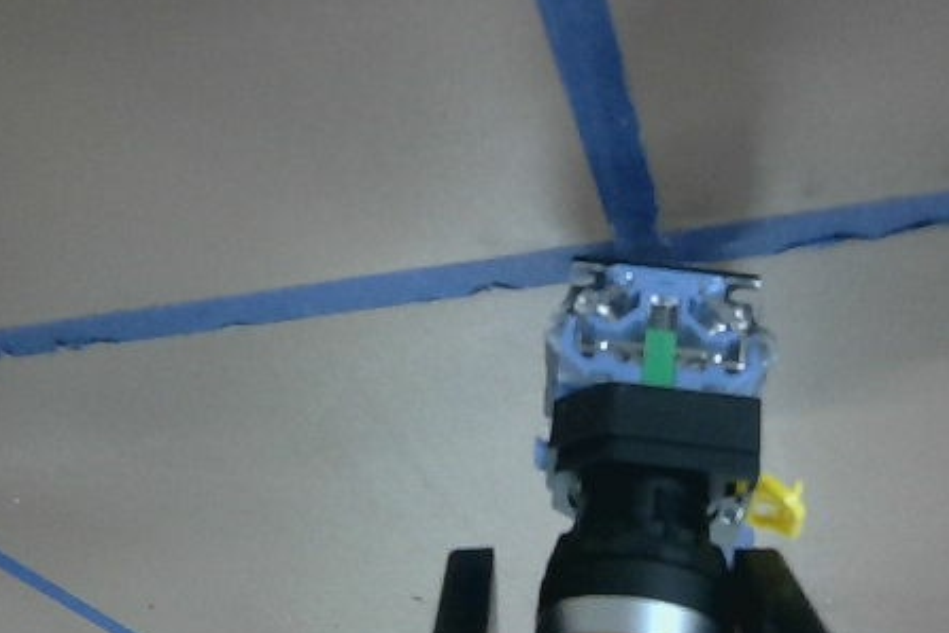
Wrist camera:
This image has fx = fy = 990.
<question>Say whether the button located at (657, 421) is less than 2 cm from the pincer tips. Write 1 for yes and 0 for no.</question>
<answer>0</answer>
